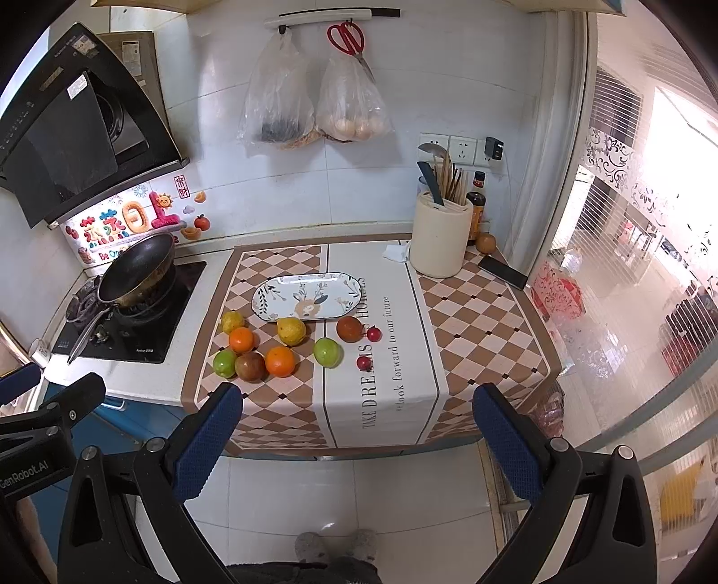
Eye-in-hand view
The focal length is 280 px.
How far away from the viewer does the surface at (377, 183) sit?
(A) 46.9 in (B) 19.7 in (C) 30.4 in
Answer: (C)
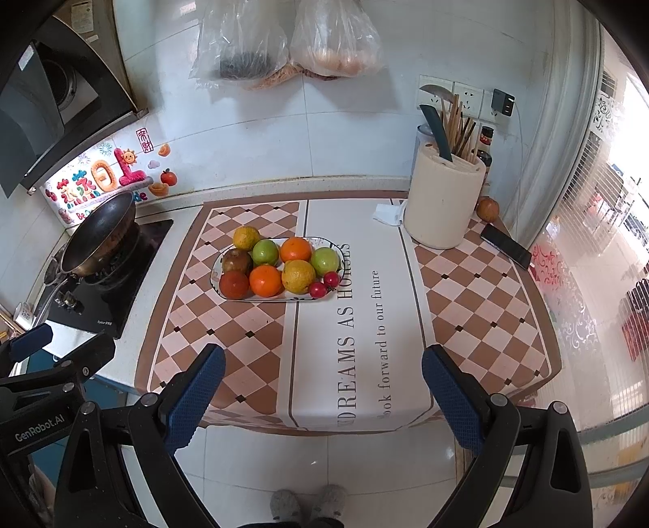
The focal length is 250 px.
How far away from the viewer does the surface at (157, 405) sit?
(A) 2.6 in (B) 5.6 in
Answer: (A)
